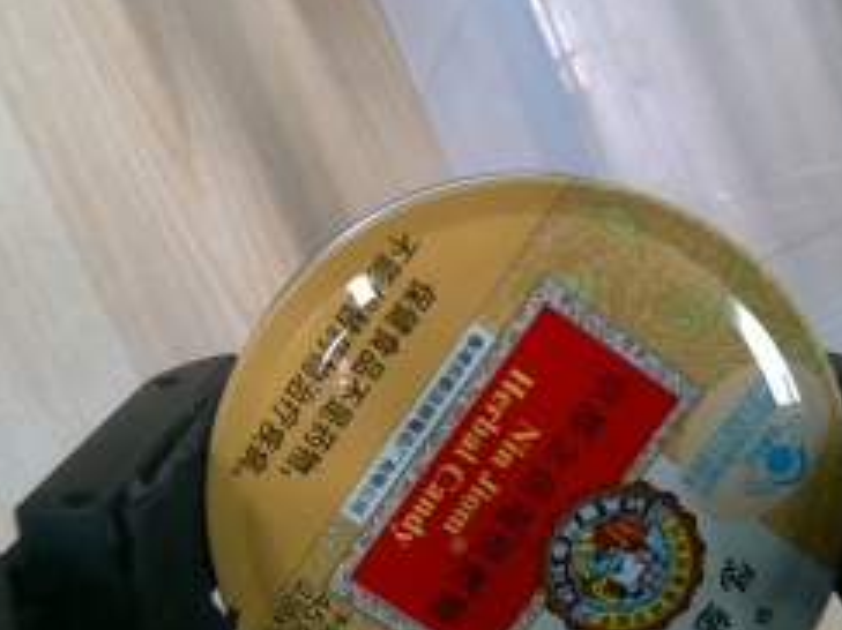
For the red label to end up horizontally centred in the image, which way sideways does it need to move?
Answer: left
Fingers open to 1 inch. Is the red label narrow enough for them?
Answer: Yep
